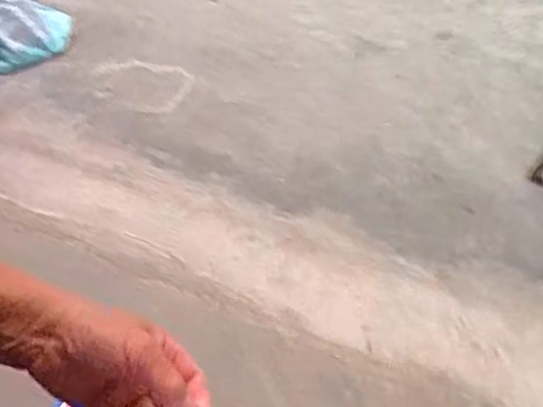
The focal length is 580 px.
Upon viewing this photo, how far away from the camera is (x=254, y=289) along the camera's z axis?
3.489 feet

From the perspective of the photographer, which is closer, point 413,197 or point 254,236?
point 254,236

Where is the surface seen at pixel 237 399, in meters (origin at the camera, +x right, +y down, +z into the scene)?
(-0.052, 0.293, 0.874)

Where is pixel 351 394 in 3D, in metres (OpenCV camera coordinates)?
(0.123, 0.293, 0.904)

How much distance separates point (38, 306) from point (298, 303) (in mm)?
712

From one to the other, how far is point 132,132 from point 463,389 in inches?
39.87

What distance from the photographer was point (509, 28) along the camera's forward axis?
1.989 meters

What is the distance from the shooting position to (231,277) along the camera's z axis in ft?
3.586

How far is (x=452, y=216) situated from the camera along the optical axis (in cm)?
133.8

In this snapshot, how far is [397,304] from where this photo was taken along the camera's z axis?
1.076m

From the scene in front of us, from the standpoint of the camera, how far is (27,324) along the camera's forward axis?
0.378 m

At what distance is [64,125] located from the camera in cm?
155.9

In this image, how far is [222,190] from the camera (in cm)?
131.6

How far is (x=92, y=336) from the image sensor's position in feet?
1.230

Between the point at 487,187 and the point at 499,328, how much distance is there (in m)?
0.397

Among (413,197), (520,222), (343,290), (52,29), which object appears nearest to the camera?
(343,290)

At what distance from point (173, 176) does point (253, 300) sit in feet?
1.433

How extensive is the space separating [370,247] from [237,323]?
356 mm

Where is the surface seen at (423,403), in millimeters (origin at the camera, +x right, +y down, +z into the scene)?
(233, 307, 909)

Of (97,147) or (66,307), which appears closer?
(66,307)

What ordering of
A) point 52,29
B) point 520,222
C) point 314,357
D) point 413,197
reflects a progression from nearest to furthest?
point 314,357 → point 520,222 → point 413,197 → point 52,29

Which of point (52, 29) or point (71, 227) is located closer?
point (71, 227)

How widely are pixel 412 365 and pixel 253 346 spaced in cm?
26.3
